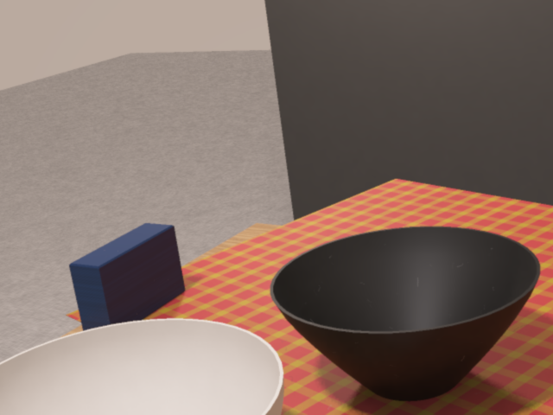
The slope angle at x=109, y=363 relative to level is 67 deg.
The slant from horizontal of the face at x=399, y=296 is 52 deg.
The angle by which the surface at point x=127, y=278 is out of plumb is 0 deg.
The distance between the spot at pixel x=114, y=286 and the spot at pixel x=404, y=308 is 15.6 cm.
